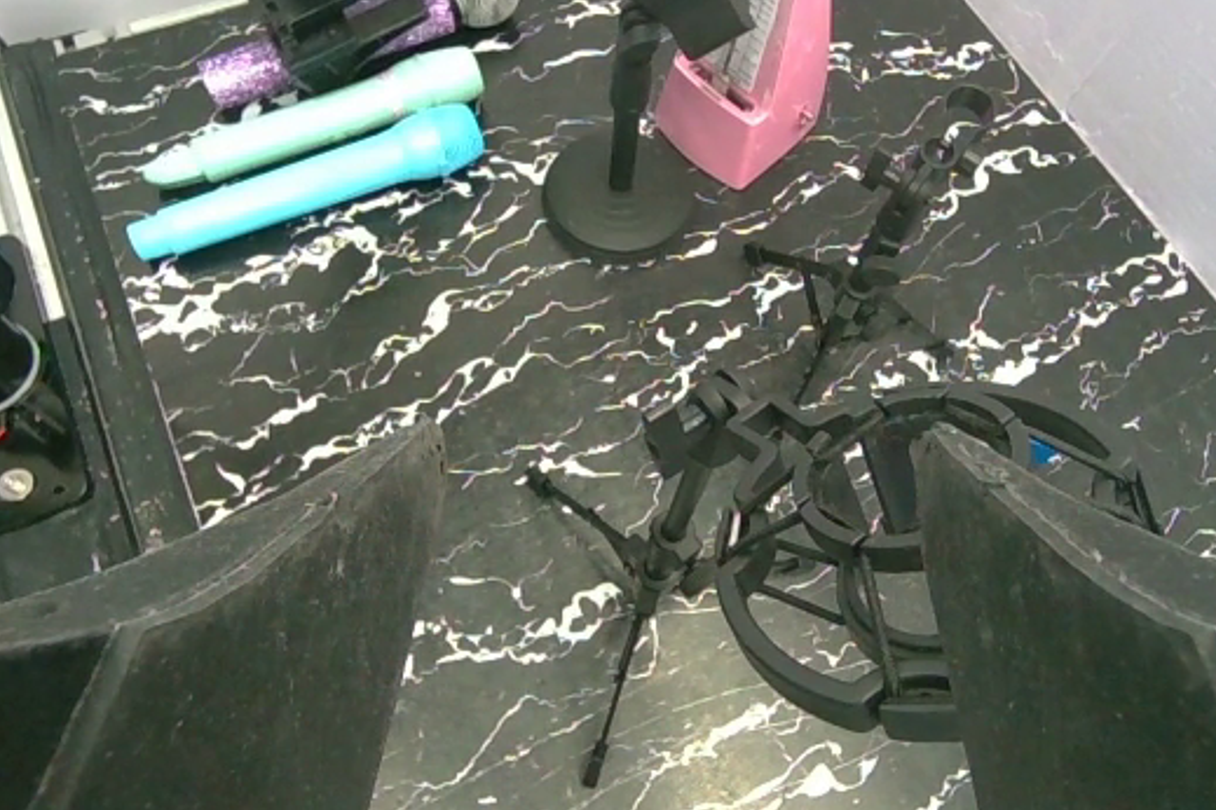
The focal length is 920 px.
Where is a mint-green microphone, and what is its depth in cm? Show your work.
Position in the image: (322, 127)
Opposite edges: (143, 176), (475, 68)
Size in the image = √((475 − 143)² + (176 − 68)²) = 349 px
Real size ≈ 23.3 cm
Depth = focal length × real size / size in the image = 920 × 23.3 / 349 = 61.4 cm
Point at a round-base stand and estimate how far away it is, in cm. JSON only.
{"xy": [626, 197], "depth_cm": 65.4}
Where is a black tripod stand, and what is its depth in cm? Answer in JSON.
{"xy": [708, 455], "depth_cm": 27.6}
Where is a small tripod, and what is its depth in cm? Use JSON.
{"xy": [884, 221], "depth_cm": 47.8}
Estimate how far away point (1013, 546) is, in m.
0.104
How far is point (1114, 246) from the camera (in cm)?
70.6
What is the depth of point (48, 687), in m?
0.057
